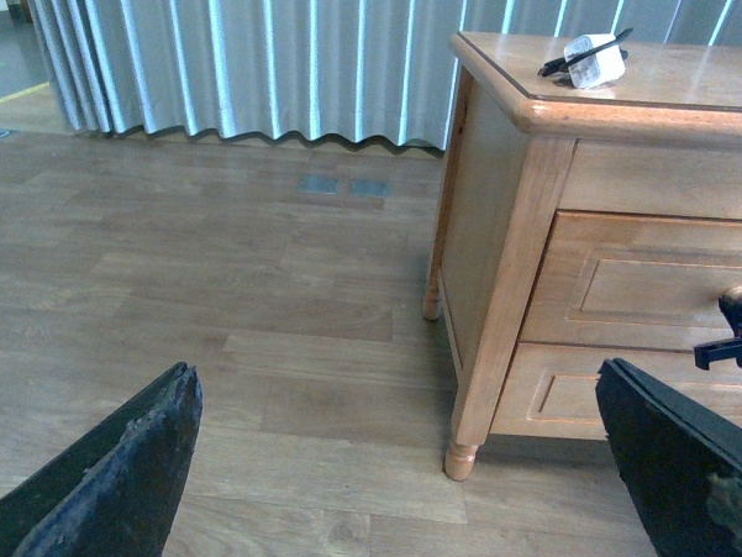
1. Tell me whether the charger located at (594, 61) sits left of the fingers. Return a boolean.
false
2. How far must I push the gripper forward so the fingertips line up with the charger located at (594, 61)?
Roughly 33.9 centimeters.
